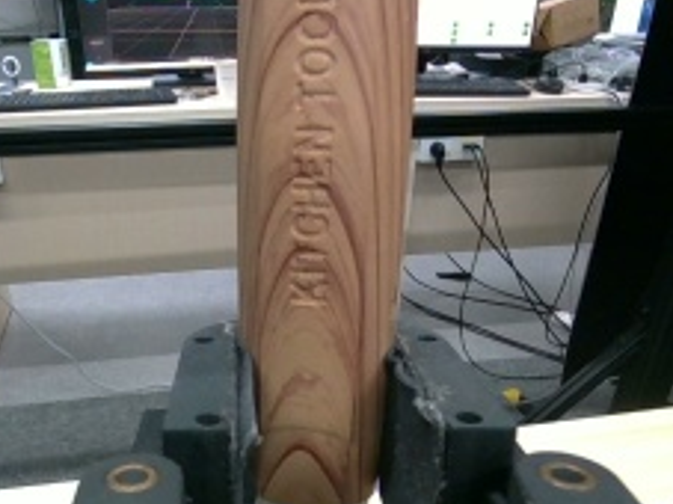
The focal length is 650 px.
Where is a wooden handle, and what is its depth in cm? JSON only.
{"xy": [324, 54], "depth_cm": 8.3}
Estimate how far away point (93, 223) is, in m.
1.433
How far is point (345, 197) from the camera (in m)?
0.087
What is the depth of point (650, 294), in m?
1.380
